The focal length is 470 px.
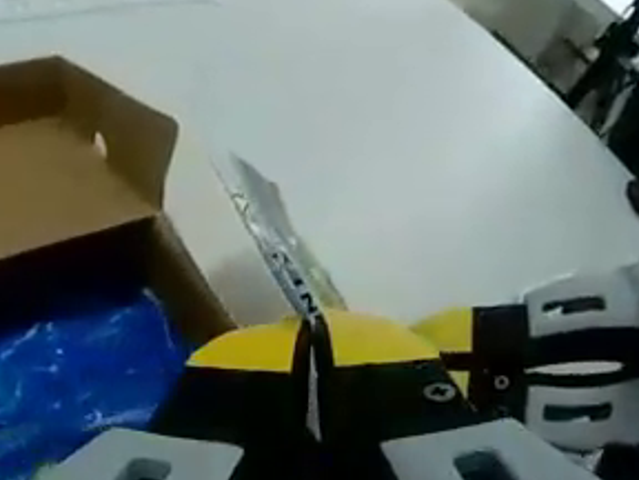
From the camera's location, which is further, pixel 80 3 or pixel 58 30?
pixel 80 3

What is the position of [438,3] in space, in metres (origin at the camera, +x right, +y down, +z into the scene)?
(0.193, -0.361, 0.654)

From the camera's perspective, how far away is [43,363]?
169 mm

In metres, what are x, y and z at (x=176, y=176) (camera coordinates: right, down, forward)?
(-0.096, -0.040, 0.303)

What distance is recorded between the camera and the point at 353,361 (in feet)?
0.31

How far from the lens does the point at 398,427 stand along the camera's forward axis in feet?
0.24

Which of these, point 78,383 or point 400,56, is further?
point 400,56

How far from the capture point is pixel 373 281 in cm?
32.3

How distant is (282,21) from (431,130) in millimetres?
194

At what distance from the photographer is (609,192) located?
0.53 meters

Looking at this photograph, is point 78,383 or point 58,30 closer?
point 78,383

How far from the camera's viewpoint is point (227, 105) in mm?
356

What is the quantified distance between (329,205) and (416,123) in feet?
0.52

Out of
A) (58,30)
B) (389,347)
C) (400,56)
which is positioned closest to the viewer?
(389,347)

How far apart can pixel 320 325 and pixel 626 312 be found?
0.410ft

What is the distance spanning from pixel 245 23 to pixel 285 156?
175 mm

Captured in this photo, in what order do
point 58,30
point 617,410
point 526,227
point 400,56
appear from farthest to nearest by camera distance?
point 400,56
point 526,227
point 58,30
point 617,410

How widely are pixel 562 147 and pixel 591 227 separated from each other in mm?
130

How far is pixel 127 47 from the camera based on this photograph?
1.133 ft

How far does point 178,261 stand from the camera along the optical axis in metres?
0.18

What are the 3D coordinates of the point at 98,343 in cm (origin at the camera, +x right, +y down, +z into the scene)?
(-9.2, 4.9, 18.5)

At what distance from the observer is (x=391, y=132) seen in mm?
419
